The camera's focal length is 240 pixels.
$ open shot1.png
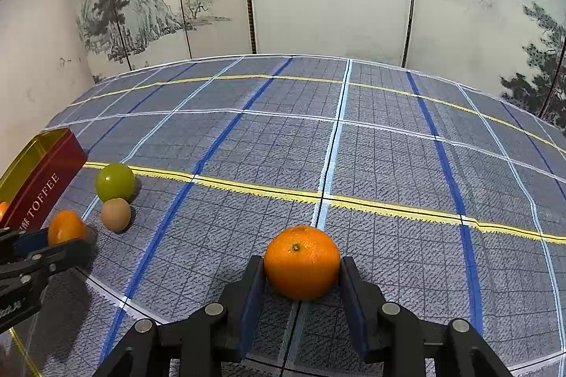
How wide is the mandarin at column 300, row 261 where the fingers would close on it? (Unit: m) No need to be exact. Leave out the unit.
0.04
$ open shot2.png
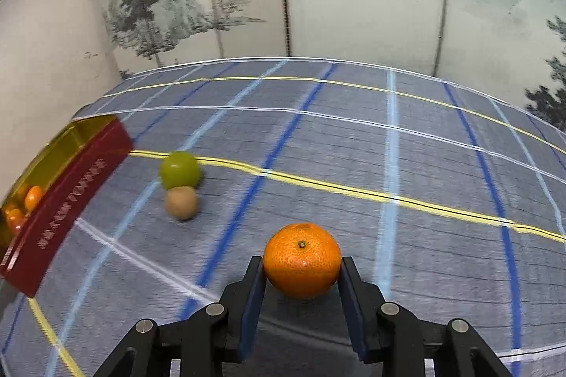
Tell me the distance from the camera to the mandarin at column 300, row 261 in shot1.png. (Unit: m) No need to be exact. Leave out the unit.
0.11
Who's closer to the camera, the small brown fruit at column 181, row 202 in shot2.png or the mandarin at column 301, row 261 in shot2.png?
mandarin
